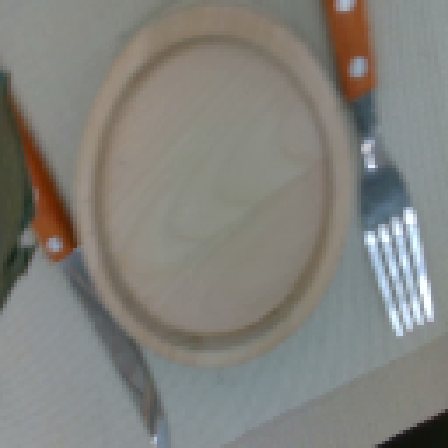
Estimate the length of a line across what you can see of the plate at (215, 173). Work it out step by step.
Actual span: about 12.7 cm
Edges: (78, 187), (351, 187)
Span in pixels = 351 - 78 = 273 px
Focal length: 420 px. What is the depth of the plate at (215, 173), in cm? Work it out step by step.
Depth = focal length * actual span / span in pixels = 420 * 12.7 / 273 = 19.5 cm
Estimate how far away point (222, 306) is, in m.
0.22
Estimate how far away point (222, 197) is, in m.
0.21
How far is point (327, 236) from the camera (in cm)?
20.5
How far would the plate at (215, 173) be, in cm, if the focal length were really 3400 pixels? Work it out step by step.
Depth = focal length * actual span / span in pixels = 3400 * 12.7 / 273 = 158.2 cm
